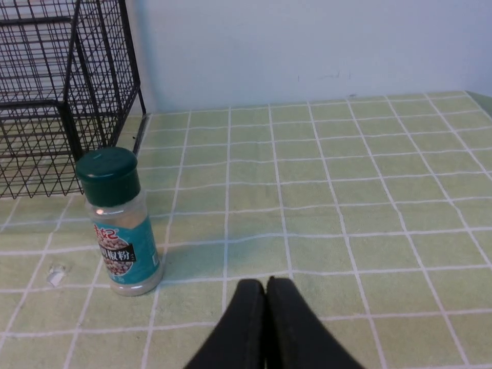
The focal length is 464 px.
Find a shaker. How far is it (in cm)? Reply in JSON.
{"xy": [120, 220], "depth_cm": 29.6}
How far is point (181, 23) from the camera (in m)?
0.523
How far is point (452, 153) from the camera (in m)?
0.468
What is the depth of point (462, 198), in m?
0.406
